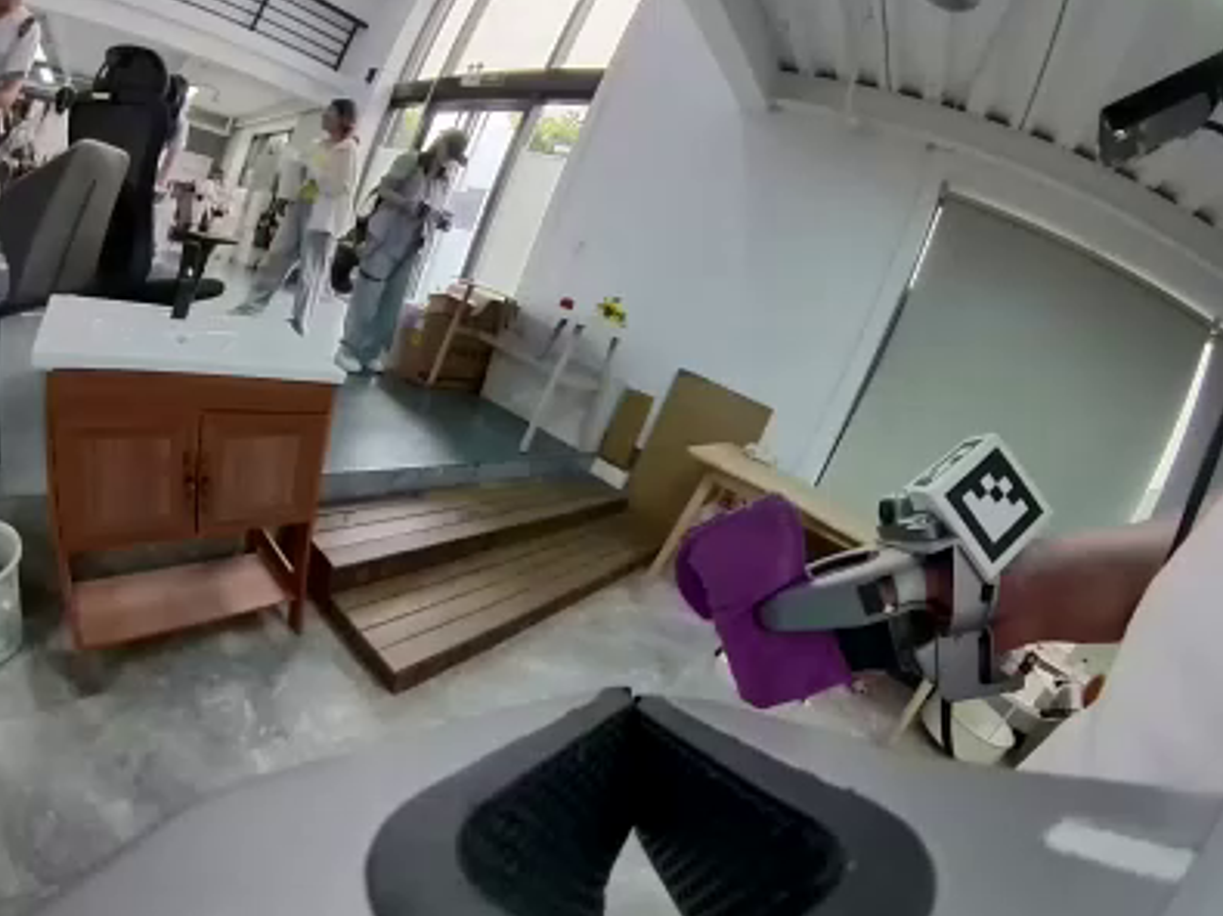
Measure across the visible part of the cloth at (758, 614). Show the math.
Physical size ~ 13.2 cm
Opposite edges: (724, 512), (788, 700)
Apparent size = sqrt((788 - 724)**2 + (700 - 512)**2) = 199 px
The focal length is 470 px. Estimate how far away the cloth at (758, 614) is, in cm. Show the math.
Depth = focal length * physical size / apparent size = 470 * 13.2 / 199 = 31.2 cm
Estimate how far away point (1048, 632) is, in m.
0.219
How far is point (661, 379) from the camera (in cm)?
289.8
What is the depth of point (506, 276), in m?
3.865
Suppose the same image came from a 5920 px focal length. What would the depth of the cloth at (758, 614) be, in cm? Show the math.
Depth = focal length * physical size / apparent size = 5920 * 13.2 / 199 = 392.7 cm
